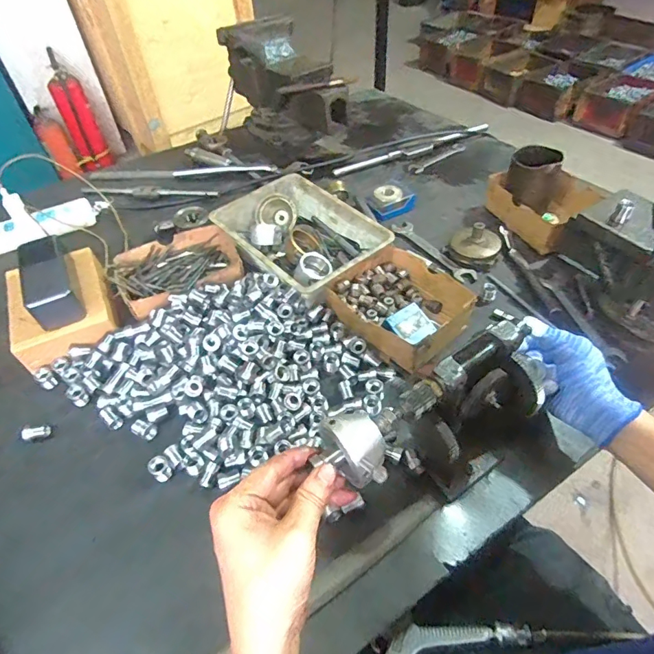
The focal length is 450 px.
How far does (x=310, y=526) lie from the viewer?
0.273 metres

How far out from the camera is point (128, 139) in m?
2.312

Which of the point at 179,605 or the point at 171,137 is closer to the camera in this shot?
the point at 179,605

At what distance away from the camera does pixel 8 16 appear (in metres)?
1.721

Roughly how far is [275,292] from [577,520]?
0.869 metres

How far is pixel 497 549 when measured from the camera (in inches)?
20.34

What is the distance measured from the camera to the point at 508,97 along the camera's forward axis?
2.497m

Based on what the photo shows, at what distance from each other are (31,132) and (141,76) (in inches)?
21.76

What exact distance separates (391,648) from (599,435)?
1.028 feet

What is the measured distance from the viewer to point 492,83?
248.8 centimetres

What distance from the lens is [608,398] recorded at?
16.69 inches

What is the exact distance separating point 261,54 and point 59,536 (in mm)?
933

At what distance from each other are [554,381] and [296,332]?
309 mm

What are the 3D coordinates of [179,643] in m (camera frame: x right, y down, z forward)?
(-0.127, 0.272, 0.384)

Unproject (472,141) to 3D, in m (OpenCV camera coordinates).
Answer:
(0.307, -0.393, 0.945)

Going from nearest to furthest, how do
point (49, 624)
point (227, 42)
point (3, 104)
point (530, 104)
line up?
point (49, 624) → point (227, 42) → point (3, 104) → point (530, 104)

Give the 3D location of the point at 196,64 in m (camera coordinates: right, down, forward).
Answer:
(-0.568, -1.144, 1.949)

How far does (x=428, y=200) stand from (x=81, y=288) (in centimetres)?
58.2

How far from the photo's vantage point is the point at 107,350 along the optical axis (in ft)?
1.898

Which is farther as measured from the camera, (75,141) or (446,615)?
(75,141)

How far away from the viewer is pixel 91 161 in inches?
83.98

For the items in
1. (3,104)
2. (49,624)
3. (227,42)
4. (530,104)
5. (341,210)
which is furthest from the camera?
(530,104)

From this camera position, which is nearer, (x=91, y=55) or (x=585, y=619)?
(x=585, y=619)
